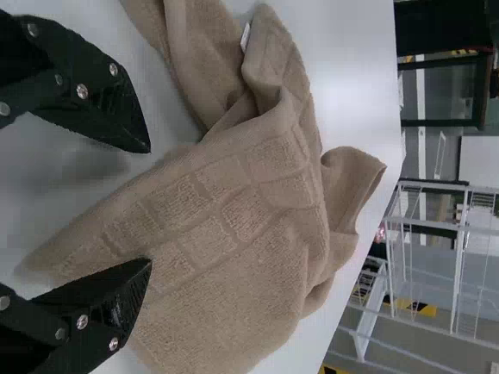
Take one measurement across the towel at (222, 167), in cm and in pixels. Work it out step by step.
Real size ~ 28.2 cm
Edge pixels: (148, 365), (278, 20)
Size in the image = sqrt((278 - 148)**2 + (365 - 20)**2) = 369 px
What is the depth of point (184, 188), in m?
0.20
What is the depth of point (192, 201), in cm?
20.8
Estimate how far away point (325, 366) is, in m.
2.07
